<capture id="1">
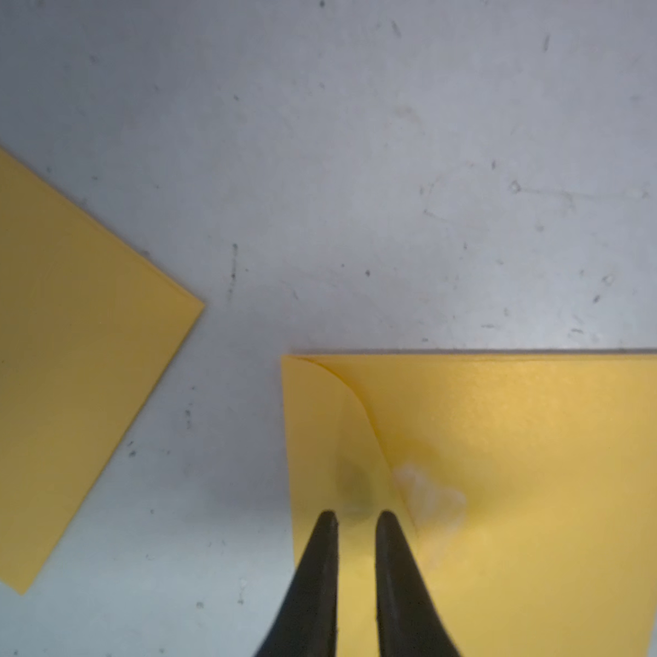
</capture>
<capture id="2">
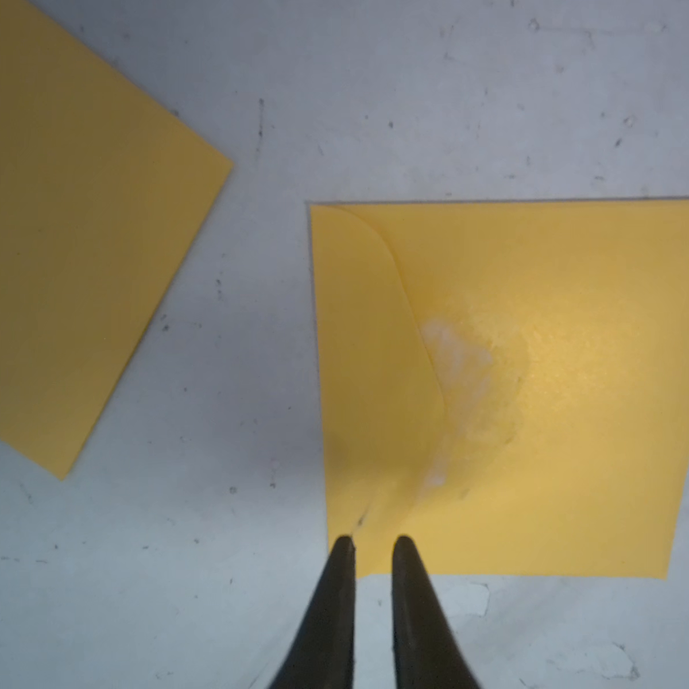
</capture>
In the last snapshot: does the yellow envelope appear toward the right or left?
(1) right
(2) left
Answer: (1)
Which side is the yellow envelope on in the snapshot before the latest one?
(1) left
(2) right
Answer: (1)
